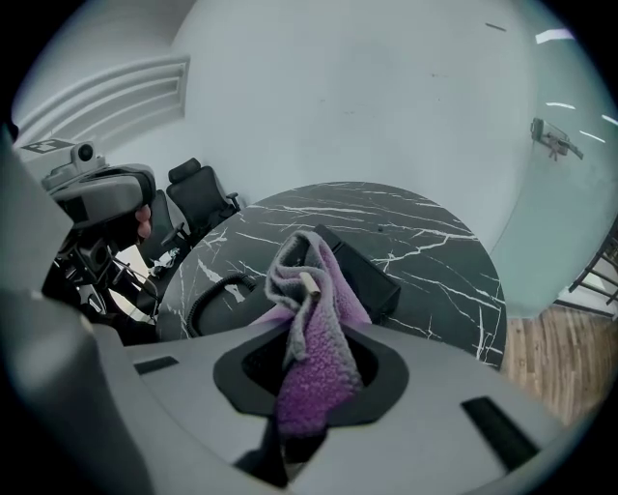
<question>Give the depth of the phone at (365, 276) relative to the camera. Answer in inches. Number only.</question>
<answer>4.7</answer>
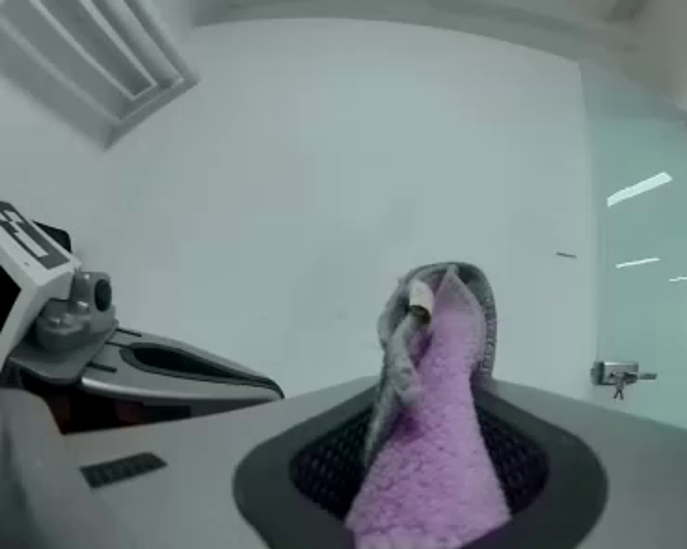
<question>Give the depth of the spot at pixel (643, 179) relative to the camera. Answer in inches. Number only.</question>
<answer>28.8</answer>
